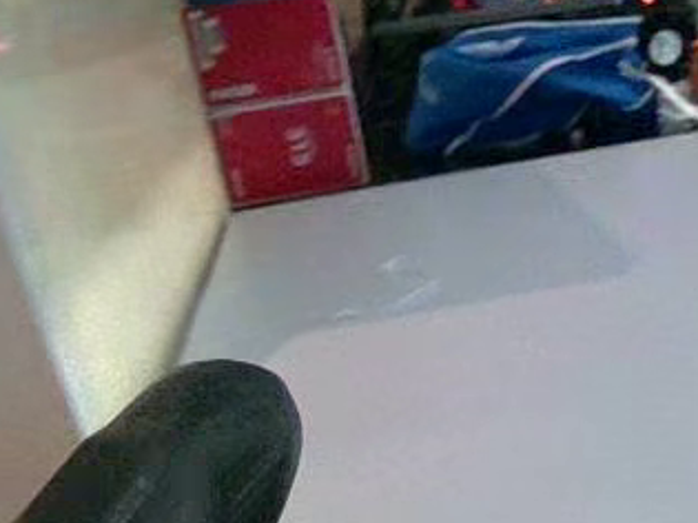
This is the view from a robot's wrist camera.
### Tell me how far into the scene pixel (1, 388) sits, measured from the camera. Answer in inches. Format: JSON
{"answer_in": 16.0}

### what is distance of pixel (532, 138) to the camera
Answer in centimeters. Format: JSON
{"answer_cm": 100.6}

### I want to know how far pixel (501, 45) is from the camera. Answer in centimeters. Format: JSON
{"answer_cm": 100.0}

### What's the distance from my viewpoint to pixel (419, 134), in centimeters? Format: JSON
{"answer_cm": 104.0}

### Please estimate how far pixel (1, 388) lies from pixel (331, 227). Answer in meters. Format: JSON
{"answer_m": 0.475}

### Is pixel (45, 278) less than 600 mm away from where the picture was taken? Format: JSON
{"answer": true}

